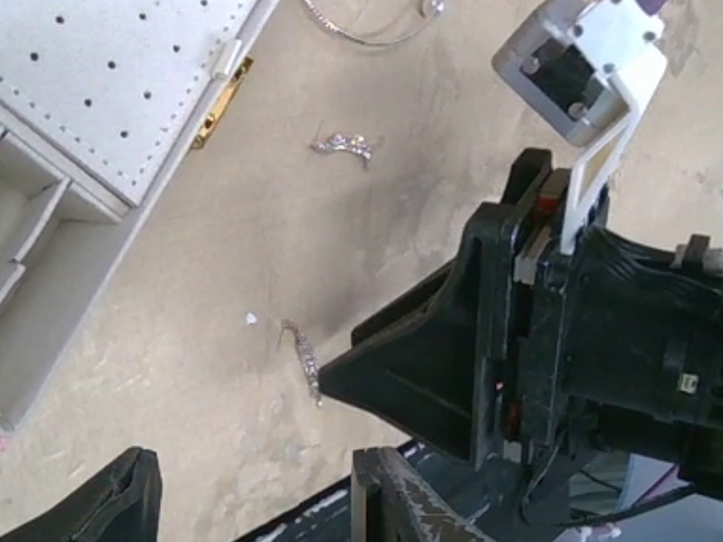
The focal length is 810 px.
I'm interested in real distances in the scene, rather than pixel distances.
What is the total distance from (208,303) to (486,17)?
0.746 ft

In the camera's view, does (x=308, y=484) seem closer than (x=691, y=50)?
Yes

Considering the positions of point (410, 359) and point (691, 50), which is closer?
point (410, 359)

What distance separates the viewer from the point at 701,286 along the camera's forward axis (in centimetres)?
26.1

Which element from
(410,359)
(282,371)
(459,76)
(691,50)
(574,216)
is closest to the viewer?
(574,216)

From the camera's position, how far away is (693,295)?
0.846 ft

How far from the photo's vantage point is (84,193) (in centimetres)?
20.3

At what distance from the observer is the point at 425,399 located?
12.34 inches

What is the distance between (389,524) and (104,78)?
14.4 centimetres

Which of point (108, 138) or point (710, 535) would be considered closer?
point (108, 138)

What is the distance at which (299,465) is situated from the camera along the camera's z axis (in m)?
0.379

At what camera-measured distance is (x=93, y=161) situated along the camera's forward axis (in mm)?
200

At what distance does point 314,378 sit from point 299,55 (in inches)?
5.70

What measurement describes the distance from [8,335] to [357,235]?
21.4cm

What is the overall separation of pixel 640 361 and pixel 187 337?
0.171 metres

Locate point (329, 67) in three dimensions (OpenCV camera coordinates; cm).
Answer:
(-1.5, -9.0, 36.8)

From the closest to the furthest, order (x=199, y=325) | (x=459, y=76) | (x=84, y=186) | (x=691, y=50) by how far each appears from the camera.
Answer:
(x=84, y=186), (x=199, y=325), (x=459, y=76), (x=691, y=50)

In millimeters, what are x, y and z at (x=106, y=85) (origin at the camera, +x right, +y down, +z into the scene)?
(-64, -46, 203)

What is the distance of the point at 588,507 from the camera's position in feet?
1.877

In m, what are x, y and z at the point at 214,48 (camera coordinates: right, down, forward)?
(-0.041, -0.061, 0.225)

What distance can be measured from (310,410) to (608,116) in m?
0.198

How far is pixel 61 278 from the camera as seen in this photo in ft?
0.676

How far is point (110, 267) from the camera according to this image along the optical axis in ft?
0.663
